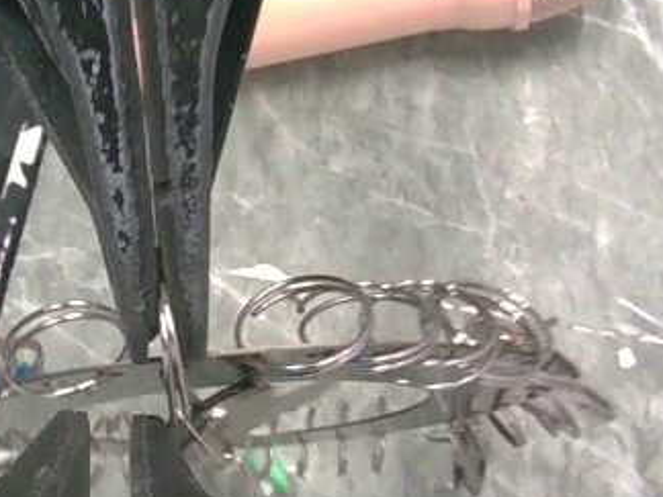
d_depth(the spot at pixel (586, 315), the spot at pixel (136, 191)): 0.246 meters
range to the spot at pixel (207, 109): 0.121 meters
the spot at pixel (181, 360) range from camera: 0.133 meters
the spot at pixel (610, 244) range from camera: 0.373 meters
sensor-to-spot at pixel (459, 242) distance: 0.378 meters
the spot at pixel (144, 37) z-depth: 0.116 meters
the spot at pixel (459, 242) / the spot at pixel (610, 244) distance: 0.056 meters
